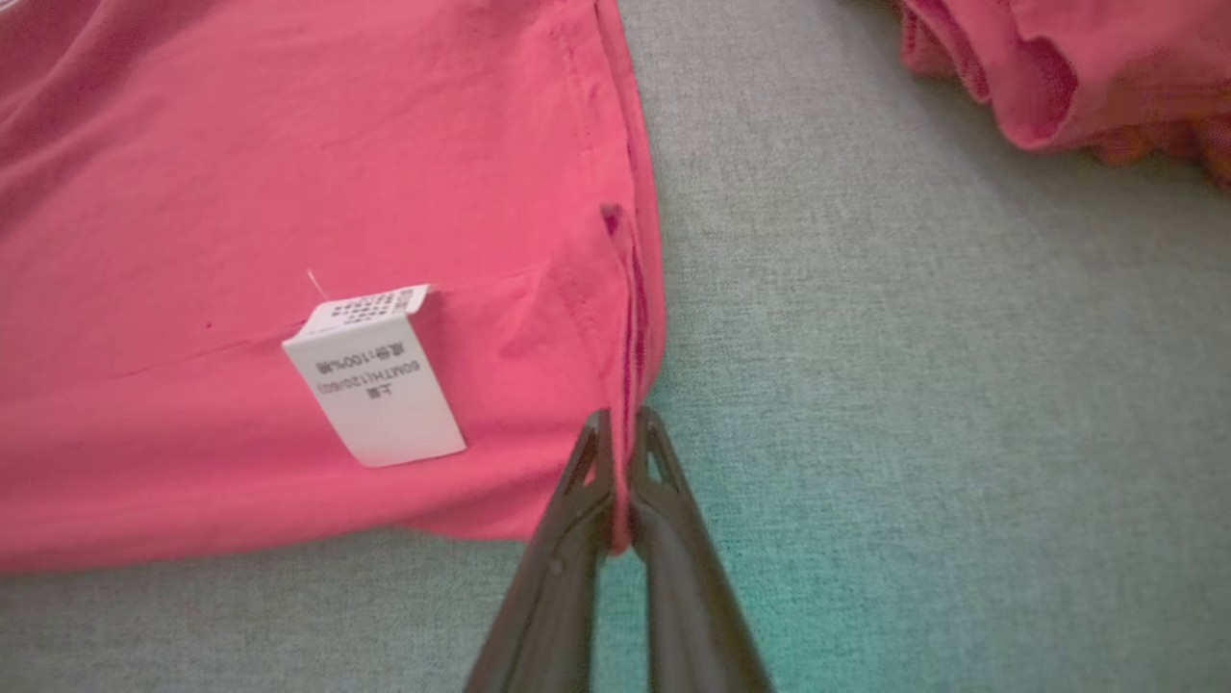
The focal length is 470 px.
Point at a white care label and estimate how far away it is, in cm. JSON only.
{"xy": [375, 381], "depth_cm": 10.2}
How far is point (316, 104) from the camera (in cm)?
16.0
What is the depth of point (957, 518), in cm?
11.4
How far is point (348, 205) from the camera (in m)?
0.14
